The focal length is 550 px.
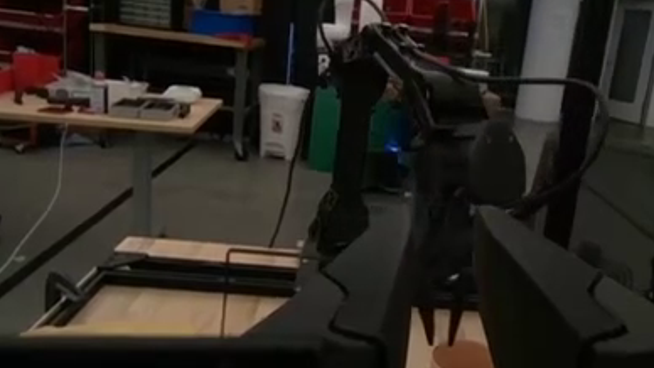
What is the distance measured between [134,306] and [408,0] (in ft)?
12.993

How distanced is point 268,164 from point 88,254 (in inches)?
75.04

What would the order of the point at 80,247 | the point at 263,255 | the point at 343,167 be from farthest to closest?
the point at 80,247, the point at 263,255, the point at 343,167

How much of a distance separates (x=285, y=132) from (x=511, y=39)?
97.72 inches

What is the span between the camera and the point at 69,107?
2.474 meters

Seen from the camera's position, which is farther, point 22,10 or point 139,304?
point 22,10

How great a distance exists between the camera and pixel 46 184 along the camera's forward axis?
149.29 inches

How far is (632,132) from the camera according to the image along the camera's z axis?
5.071m

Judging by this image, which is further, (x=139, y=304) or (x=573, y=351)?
(x=139, y=304)

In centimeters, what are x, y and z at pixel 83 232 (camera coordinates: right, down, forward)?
(-130.3, 25.2, 318.1)

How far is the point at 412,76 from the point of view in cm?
55.4

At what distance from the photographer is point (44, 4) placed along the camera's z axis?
4.073 m

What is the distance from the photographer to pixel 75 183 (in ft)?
12.698

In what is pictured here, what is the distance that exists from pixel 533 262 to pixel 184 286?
913 mm

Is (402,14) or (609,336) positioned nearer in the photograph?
(609,336)

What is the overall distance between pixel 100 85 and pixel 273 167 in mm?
2140

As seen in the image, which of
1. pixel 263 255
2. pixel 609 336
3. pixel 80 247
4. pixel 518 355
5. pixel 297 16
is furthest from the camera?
pixel 297 16

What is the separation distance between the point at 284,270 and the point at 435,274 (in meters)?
0.497

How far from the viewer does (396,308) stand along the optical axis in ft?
0.245

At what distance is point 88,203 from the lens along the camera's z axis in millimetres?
3574

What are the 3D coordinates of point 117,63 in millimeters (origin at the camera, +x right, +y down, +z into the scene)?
(-1585, -929, 4347)

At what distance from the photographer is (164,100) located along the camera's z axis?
103.99 inches

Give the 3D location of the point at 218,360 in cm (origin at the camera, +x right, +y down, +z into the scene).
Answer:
(-0.7, 1.1, 3.7)
